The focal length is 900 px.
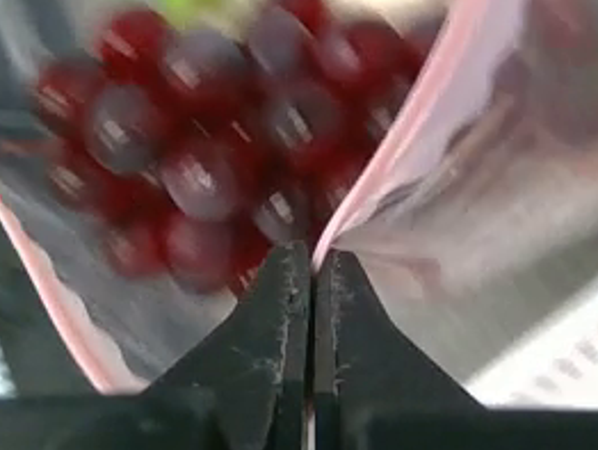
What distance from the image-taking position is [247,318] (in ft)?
0.35

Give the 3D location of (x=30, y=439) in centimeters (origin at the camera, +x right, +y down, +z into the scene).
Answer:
(-1.0, 0.8, 3.5)

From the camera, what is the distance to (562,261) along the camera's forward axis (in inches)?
17.13

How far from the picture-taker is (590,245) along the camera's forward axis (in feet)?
1.41

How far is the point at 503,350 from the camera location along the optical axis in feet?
1.46

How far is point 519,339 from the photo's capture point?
0.44m

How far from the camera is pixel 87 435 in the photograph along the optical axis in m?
0.04

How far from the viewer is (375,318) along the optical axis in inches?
4.20

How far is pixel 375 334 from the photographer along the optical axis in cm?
10.1

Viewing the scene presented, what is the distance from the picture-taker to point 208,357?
96 mm
